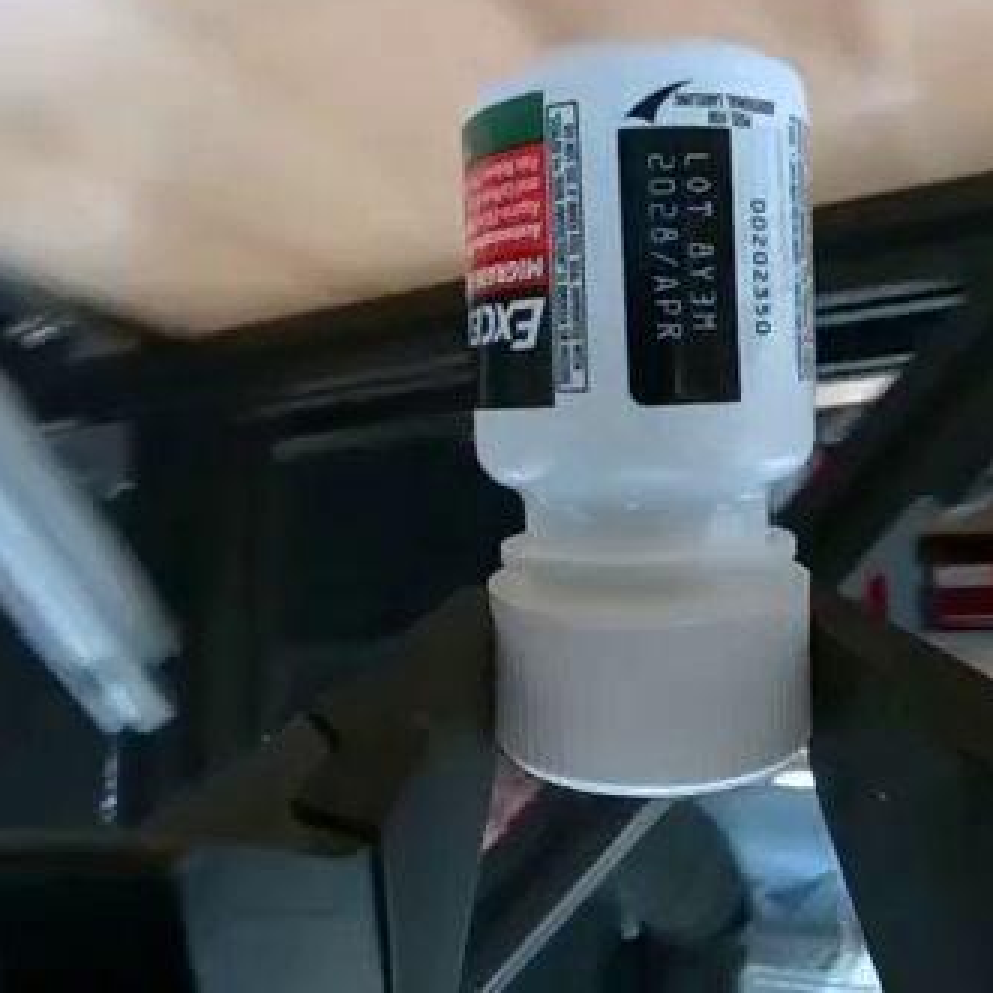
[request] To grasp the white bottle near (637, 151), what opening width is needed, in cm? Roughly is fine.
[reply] 3 cm
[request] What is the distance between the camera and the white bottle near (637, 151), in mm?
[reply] 82 mm
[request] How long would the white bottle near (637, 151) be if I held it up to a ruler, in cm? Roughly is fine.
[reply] 6 cm
